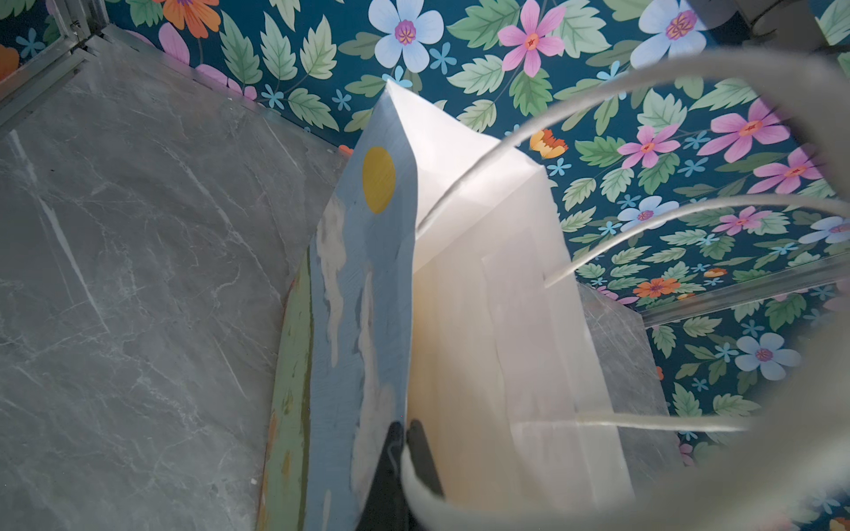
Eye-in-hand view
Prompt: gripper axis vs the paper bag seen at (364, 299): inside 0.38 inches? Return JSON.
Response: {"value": false}

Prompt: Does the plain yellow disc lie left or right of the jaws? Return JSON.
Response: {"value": "left"}

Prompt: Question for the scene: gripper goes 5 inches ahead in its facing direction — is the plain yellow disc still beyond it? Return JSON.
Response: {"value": false}

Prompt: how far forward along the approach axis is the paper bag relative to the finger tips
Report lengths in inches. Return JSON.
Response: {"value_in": 2.1}

